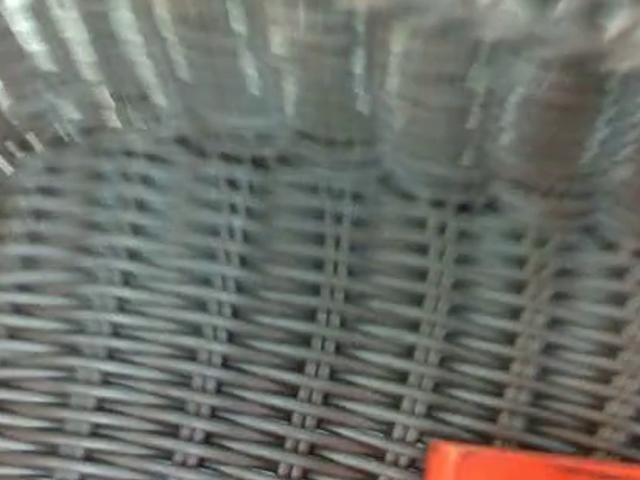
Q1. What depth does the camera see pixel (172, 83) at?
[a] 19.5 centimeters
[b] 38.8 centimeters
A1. a

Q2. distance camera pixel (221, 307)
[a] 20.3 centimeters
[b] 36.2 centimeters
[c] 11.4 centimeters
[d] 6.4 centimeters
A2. a

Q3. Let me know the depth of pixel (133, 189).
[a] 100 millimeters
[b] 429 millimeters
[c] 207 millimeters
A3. c

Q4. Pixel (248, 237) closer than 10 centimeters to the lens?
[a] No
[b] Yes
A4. a

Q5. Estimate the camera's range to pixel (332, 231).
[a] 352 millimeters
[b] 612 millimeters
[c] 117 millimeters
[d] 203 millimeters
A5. d

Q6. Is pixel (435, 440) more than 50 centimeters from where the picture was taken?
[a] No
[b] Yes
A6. a

